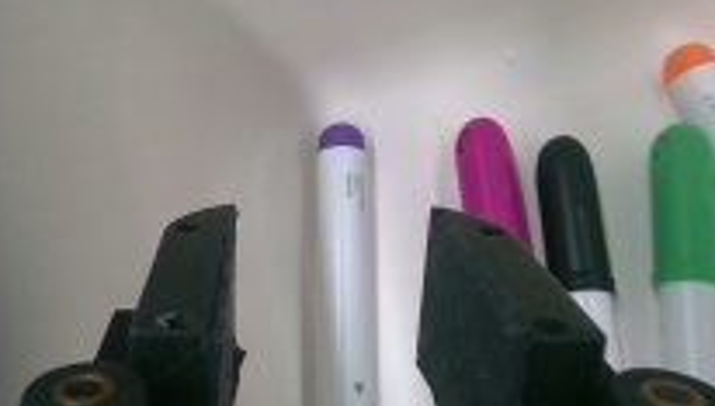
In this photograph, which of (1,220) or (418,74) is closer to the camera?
(1,220)

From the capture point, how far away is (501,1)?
0.734ft

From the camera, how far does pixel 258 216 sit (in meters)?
0.215

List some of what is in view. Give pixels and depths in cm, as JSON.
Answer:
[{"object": "purple-capped white marker", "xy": [345, 369], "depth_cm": 20.1}, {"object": "green marker", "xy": [682, 227], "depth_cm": 20.6}, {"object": "black marker", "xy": [567, 209], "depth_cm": 21.1}, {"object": "magenta marker", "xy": [491, 182], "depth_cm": 21.5}]

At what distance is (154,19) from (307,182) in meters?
0.074

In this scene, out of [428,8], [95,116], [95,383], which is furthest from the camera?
[428,8]

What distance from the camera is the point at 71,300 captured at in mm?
92

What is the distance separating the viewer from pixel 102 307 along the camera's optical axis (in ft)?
0.321

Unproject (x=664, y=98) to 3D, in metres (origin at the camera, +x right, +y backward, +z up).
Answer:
(0.087, -0.230, 0.030)

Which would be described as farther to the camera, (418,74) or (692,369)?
(418,74)

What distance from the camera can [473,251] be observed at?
0.093 meters

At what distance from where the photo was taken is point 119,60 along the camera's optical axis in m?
0.150

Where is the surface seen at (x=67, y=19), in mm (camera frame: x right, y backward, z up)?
(-53, -132, 34)

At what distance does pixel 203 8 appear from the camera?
0.612 feet

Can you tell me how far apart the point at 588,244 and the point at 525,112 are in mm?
47

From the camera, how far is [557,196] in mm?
213

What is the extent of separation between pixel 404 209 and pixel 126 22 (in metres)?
0.103

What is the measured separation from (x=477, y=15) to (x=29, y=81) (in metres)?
0.147
